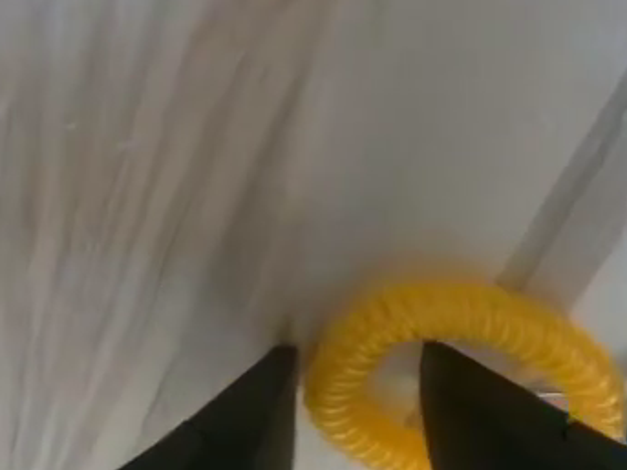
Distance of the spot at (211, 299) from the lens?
9.4 cm.
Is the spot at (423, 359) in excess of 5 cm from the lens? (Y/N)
Y.
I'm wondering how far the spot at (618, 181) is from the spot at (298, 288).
5.1 cm.
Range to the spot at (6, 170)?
8.3 cm.
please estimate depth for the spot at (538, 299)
9.7 cm.
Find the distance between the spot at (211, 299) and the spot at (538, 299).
5.3 cm.
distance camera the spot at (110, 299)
9.3 cm.
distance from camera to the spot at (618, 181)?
8.8 cm.
